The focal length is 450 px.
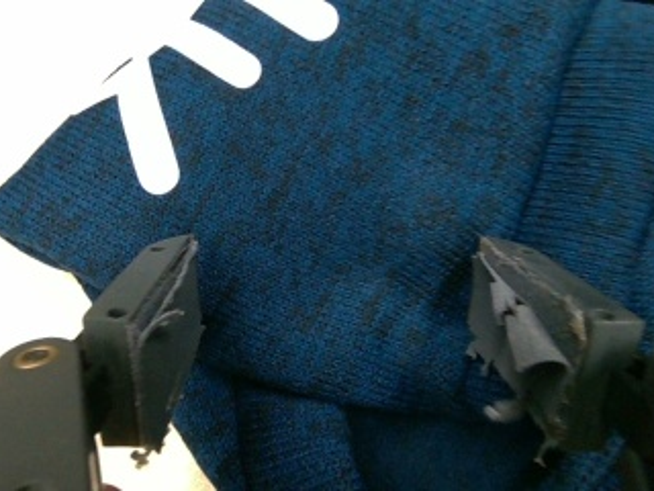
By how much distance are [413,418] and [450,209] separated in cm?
5.1

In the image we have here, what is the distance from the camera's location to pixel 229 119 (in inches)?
5.45

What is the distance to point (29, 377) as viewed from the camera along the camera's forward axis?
5.8 centimetres

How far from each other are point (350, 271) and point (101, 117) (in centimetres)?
8.9

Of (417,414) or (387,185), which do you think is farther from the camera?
(387,185)

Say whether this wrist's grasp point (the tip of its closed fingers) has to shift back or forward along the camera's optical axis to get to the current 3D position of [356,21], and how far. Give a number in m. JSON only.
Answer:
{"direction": "forward", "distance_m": 0.036}

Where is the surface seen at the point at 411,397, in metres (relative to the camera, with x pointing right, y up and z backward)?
(0.018, -0.033, -0.098)

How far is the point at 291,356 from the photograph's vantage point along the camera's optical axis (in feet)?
0.322

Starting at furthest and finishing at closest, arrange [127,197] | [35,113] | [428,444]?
[35,113]
[127,197]
[428,444]

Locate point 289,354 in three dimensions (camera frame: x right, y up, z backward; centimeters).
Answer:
(-0.9, -2.4, -9.8)

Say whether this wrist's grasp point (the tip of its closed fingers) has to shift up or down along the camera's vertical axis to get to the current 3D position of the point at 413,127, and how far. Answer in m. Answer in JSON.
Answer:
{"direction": "up", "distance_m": 0.041}

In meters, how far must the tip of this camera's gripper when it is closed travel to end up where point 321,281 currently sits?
0.006

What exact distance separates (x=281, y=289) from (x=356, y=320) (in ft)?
0.064

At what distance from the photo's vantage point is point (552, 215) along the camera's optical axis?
11.6 cm

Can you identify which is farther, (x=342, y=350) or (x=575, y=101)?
(x=575, y=101)

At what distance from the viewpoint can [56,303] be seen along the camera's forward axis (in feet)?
0.376

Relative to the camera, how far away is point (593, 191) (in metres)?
0.114

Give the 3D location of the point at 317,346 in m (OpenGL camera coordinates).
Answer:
(-0.002, -0.022, -0.099)

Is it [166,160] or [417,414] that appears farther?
[166,160]

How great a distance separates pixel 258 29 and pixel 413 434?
13.3 centimetres

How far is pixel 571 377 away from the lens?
0.072 m

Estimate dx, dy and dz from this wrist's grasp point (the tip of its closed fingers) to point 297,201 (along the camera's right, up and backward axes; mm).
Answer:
(-10, 19, -4)

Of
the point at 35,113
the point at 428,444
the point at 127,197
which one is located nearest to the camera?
the point at 428,444

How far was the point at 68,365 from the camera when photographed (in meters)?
0.060

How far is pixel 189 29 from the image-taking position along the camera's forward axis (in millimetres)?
150

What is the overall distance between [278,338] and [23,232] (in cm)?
7.4
